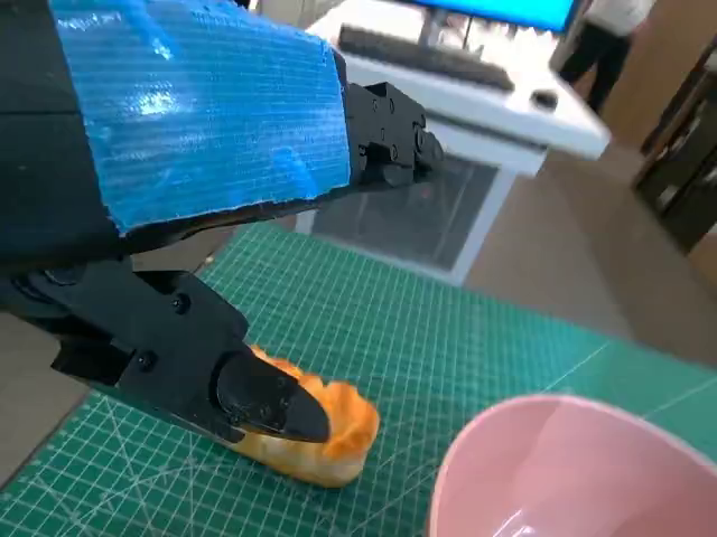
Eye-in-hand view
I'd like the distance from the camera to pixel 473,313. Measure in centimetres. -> That's 45.3cm.
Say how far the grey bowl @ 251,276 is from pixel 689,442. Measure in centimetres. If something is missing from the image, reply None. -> None
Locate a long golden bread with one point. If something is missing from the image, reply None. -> 352,431
